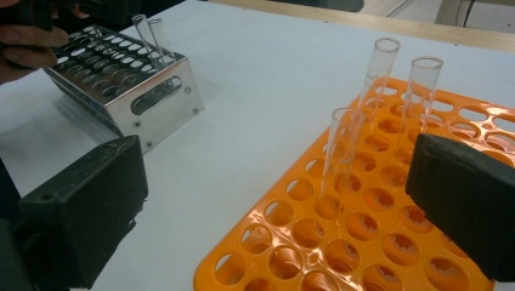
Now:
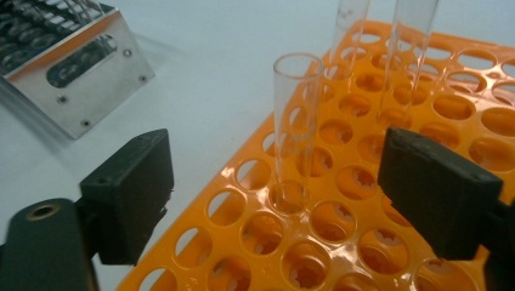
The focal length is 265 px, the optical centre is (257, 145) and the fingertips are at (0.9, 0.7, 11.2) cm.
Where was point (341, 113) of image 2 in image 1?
[367, 148]
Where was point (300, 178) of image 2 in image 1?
[336, 194]
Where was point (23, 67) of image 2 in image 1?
[117, 98]
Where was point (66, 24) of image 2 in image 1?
[146, 68]
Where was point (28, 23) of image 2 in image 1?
[117, 64]
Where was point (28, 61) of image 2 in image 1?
[122, 94]
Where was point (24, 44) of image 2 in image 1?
[117, 81]
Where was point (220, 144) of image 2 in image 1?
[262, 168]
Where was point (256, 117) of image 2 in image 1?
[294, 148]
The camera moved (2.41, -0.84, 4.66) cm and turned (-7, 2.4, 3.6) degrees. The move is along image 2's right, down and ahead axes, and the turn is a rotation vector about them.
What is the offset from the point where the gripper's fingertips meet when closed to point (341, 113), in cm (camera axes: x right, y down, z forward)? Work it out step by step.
In image 1: (367, 148)
Lens distortion: small
Corrected for the turn = (367, 148) rotated by (7, -2.4, -3.6) degrees = (354, 109)
Parallax in x = 354 - 341 = 13 px
Pixels from centre = 354 - 257 = 97 px
Depth = (focal length × move right - pixels from centre × move ahead) / parallax = (265 × 2.41 - 97 × 4.66) / 13 = (638.65 - 452.02) / 13 = 186.63 / 13 = 14.4 cm
Right of the camera = (x - centre x) × depth / focal length = (341 - 257) × 14.4 / 265 = 4.6 cm
Down from the camera = (y - centre y) × depth / focal length = (113 - 145) × 14.4 / 265 = -1.7 cm
From the fingertips = (right, down, depth) - fingertips = (4.6, -1.7, 14.4) - (0.9, 0.7, 11.2) = (3.7, -2.4, 3.2) cm
Between the fingers? no
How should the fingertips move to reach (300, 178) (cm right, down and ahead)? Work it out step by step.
In image 1: (336, 194)
Lens distortion: small
Corrected for the turn = (336, 194) rotated by (7, -2.4, -3.6) degrees = (325, 156)
Parallax in x = 325 - 300 = 25 px
Pixels from centre = 325 - 257 = 68 px
Depth = (focal length × move right - pixels from centre × move ahead) / parallax = (265 × 2.41 - 68 × 4.66) / 25 = (638.65 - 316.88) / 25 = 321.77 / 25 = 12.9 cm
Right of the camera = (x - centre x) × depth / focal length = (300 - 257) × 12.9 / 265 = 2.1 cm
Down from the camera = (y - centre y) × depth / focal length = (178 - 145) × 12.9 / 265 = 1.6 cm
From the fingertips = (right, down, depth) - fingertips = (2.1, 1.6, 12.9) - (0.9, 0.7, 11.2) = (1.2, 0.9, 1.7) cm
Between the fingers? maybe
